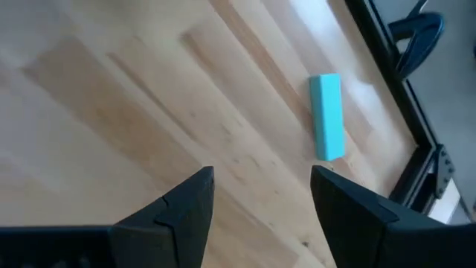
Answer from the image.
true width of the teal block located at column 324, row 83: 3 centimeters.
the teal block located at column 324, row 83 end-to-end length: 9 centimeters.
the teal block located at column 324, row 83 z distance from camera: 25 centimeters.
